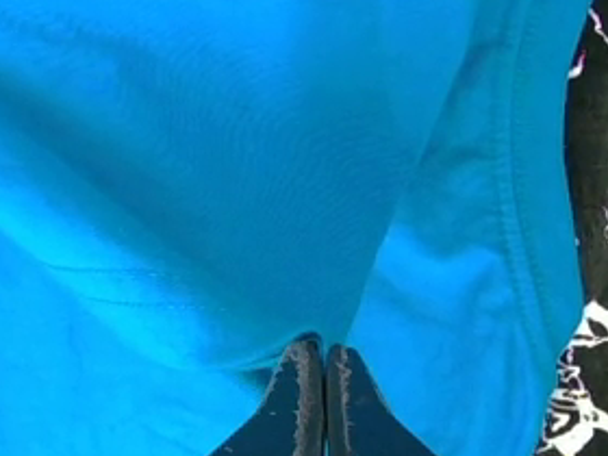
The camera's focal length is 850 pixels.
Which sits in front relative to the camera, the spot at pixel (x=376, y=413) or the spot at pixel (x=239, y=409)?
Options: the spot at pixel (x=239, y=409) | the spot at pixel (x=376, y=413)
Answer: the spot at pixel (x=376, y=413)
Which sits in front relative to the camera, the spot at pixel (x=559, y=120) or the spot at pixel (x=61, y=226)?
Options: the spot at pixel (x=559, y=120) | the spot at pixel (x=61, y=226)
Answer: the spot at pixel (x=61, y=226)
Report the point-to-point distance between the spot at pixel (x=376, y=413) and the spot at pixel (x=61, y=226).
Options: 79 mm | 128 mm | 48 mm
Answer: 128 mm
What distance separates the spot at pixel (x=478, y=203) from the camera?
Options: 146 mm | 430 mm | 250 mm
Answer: 250 mm
